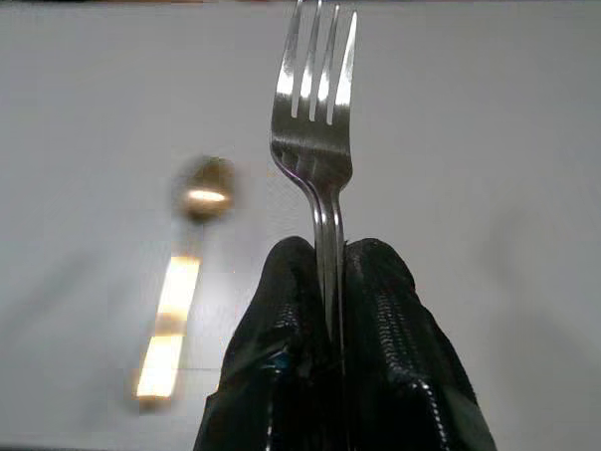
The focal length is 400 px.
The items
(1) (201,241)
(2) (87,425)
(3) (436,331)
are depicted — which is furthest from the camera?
(1) (201,241)

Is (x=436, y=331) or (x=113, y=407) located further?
(x=113, y=407)

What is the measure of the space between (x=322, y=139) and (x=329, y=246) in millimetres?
37

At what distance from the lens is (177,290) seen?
9.50 inches

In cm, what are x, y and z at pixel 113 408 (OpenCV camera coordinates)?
(-8.9, 8.7, 19.3)

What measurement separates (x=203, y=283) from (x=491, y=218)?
0.649ft

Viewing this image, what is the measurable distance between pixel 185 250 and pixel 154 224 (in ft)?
0.11

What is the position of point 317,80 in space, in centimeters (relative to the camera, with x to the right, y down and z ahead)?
(0.5, -4.6, 12.8)

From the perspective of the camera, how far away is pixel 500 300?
0.765ft

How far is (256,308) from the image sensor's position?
0.233 feet

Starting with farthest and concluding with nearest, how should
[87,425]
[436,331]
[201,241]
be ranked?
[201,241]
[87,425]
[436,331]

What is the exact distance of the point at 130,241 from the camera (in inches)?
10.58

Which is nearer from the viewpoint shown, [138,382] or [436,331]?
[436,331]

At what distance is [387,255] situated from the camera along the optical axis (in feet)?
0.30

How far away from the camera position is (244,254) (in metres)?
0.26

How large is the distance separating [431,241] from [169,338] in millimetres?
171

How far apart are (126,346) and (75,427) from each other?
0.04 metres

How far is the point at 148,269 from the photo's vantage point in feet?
0.83

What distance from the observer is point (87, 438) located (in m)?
0.19

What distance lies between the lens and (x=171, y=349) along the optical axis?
0.21 meters

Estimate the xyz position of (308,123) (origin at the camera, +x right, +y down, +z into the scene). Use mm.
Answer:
(2, -30, 118)

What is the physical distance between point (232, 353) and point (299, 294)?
1.4 cm

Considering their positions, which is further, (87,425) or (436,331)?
(87,425)
